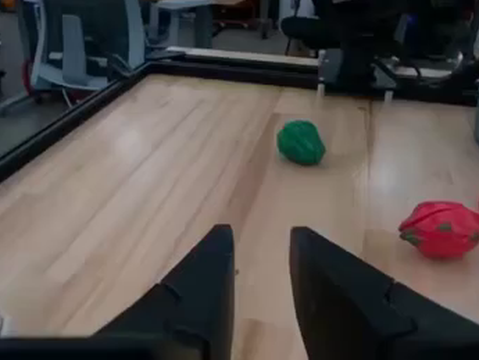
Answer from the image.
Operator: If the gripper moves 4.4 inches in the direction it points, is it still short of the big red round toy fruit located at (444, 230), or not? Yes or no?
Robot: yes
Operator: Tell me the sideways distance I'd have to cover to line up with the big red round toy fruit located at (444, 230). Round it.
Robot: right by 7 inches
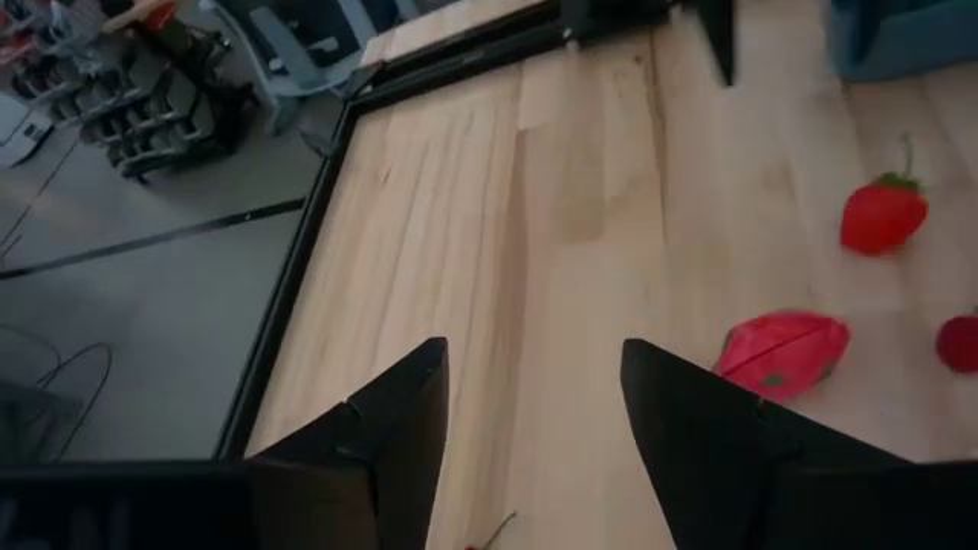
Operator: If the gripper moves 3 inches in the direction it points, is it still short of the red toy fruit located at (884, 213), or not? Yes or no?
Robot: yes
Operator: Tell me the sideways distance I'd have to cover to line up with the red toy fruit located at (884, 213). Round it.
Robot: right by 9 inches
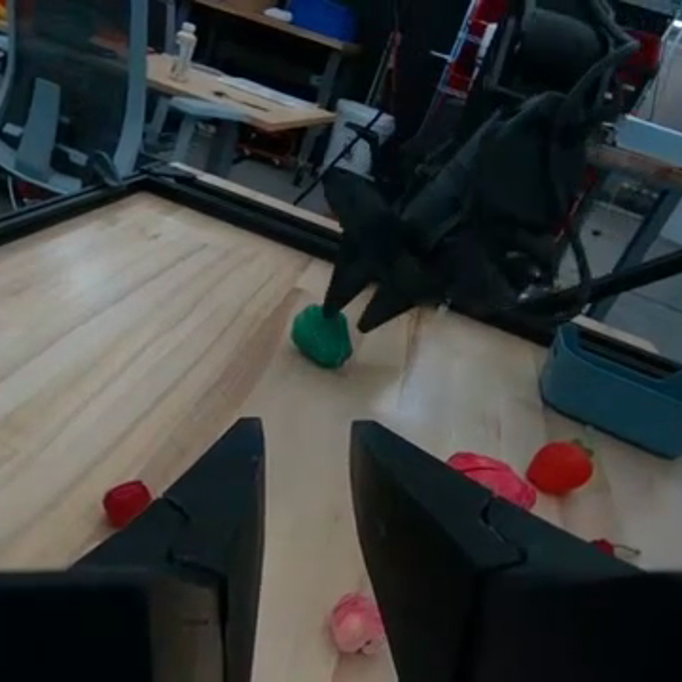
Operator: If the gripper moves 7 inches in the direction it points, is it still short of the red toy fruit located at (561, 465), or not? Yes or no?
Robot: yes
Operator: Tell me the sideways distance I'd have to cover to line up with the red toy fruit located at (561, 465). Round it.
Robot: right by 9 inches
